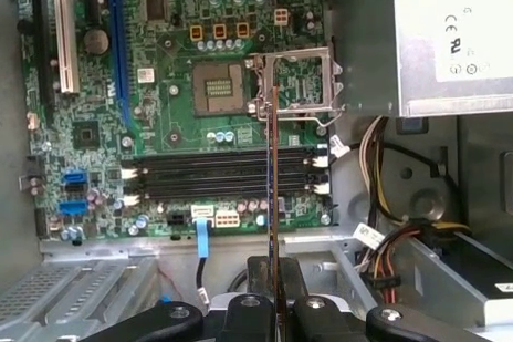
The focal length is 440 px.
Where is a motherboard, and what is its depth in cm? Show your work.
Pixel: (157, 52)
Edge pixels: (26, 91), (334, 82)
Span in pixels = √((334 - 26)² + (91 - 82)²) = 308 px
Actual span ≈ 24.5 cm
Distance from the camera = focal length × actual span / span in pixels = 440 × 24.5 / 308 = 35.0 cm
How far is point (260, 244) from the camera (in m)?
0.364
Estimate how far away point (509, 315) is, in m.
0.211
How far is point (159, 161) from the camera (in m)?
0.348
